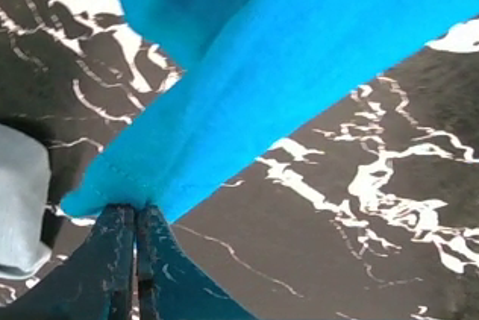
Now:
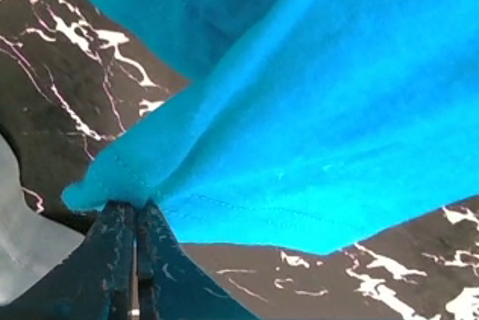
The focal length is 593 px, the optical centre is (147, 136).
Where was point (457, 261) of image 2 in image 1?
[345, 135]
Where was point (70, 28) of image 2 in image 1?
out of view
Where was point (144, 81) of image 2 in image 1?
out of view
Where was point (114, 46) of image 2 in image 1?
out of view
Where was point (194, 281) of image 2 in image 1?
on the gripper
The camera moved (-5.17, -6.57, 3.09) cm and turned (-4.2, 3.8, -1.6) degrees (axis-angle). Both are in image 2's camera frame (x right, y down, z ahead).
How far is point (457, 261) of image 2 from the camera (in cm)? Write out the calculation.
Same point in image 1: (345, 135)
Lens distortion: small
Corrected for the turn = (345, 135) rotated by (4.2, -3.8, 1.6) degrees = (303, 97)
Parallax in y = 97 − 261 = -164 px
Pixels from centre = 97 − 136 = -39 px
Depth = (focal length × move down − pixels from centre × move ahead) / parallax = (593 × (-6.57) − (-39) × 3.09) / (-164) = (-3896.01 − (-120.51)) / (-164) = -3775.5 / (-164) = 23.0 cm
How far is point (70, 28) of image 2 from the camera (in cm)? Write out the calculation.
Same point in image 1: out of view, so can't triangulate
Depth ≈ 18.7 cm
